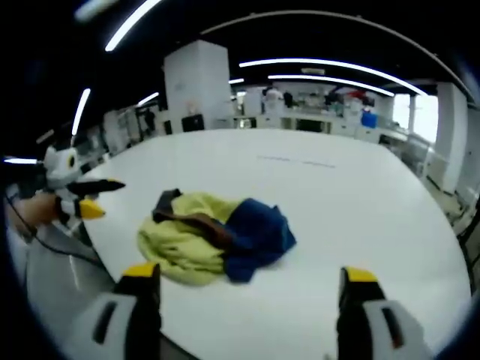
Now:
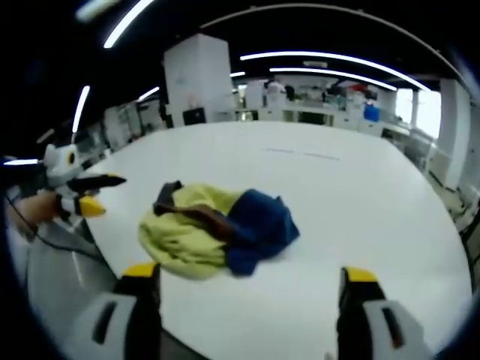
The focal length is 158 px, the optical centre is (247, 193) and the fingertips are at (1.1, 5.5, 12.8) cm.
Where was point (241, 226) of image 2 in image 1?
[238, 235]
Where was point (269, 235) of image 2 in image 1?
[266, 243]
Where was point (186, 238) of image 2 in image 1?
[185, 246]
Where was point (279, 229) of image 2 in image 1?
[276, 237]
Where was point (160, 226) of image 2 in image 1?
[159, 234]
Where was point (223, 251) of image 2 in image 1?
[221, 259]
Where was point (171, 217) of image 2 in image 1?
[170, 224]
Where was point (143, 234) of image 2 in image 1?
[142, 240]
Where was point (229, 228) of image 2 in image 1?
[227, 236]
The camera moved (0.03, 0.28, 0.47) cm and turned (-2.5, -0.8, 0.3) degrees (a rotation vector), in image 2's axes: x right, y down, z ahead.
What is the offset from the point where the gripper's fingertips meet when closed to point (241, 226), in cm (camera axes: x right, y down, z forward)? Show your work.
In image 1: (238, 235)
Lens distortion: small
Corrected for the turn = (238, 235) rotated by (2.5, 0.8, -0.3) degrees = (240, 228)
Parallax in y = 228 - 226 = 2 px, too small to triangulate
Depth ≈ 21.2 cm
Right of the camera = (x - centre x) · depth / focal length = (241 - 247) · 21.2 / 158 = -0.8 cm
Down from the camera = (y - centre y) · depth / focal length = (226 - 193) · 21.2 / 158 = 4.4 cm
From the fingertips = (right, down, depth) - fingertips = (-0.8, 4.4, 21.2) - (1.1, 5.5, 12.8) = (-1.9, -1.1, 8.4) cm
Would the fingertips close on that exact spot? no
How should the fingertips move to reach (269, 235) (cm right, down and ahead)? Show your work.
In image 1: (266, 243)
Lens distortion: small
Corrected for the turn = (266, 243) rotated by (2.5, 0.8, -0.3) degrees = (268, 235)
Parallax in x = 268 - 269 = -1 px, too small to triangulate
Depth ≈ 20.6 cm
Right of the camera ≈ 3.0 cm
Down from the camera ≈ 5.7 cm
From the fingertips = (right, down, depth) - fingertips = (3.0, 5.7, 20.6) - (1.1, 5.5, 12.8) = (1.9, 0.2, 7.8) cm
Would the fingertips close on that exact spot? no
